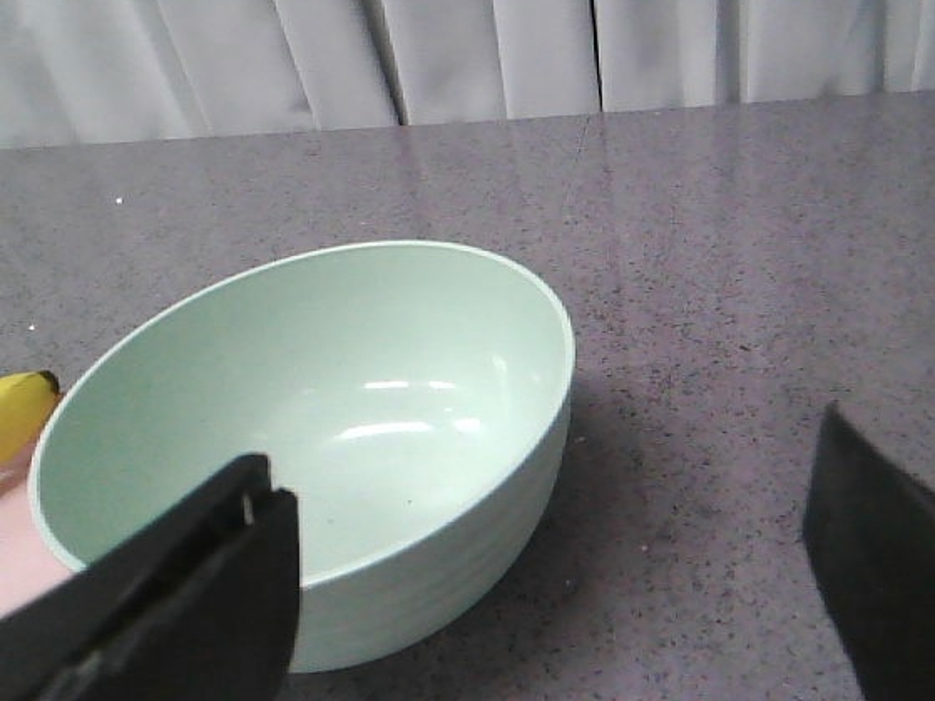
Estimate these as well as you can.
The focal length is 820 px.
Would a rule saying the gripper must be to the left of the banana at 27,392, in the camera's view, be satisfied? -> no
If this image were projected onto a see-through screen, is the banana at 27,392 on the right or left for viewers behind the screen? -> right
